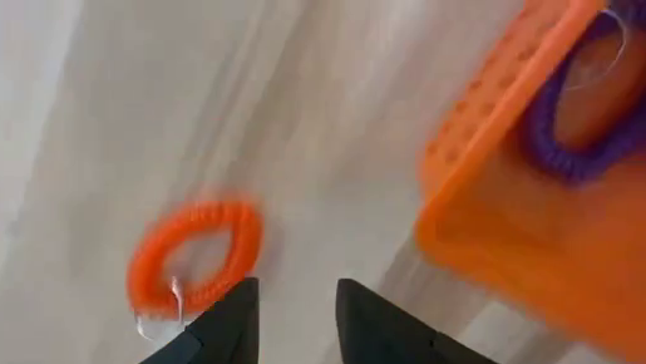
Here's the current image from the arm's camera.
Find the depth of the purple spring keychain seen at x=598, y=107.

Approx. 12.3 centimeters.

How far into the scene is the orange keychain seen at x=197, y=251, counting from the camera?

Approx. 16.6 centimeters.

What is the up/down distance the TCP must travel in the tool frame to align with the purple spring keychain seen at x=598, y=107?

4.9 centimeters up.

